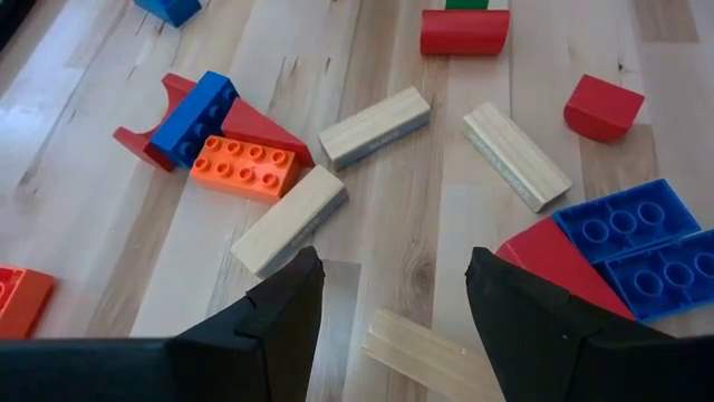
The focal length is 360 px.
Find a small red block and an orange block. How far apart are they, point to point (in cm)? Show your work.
Small red block: at (539, 250), depth ~ 18.0 cm
Orange block: at (251, 171), depth ~ 22.6 cm
Difference across the image ~ 16.4 cm
Depth difference = 22.6 - 18.0 = 4.6 cm
Distance = sqrt(difference across the image**2 + depth difference**2) = sqrt(16.4**2 + 4.6**2) = 17.0 cm
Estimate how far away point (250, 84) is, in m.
0.29
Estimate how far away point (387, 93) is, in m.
0.27
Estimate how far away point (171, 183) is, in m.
0.26
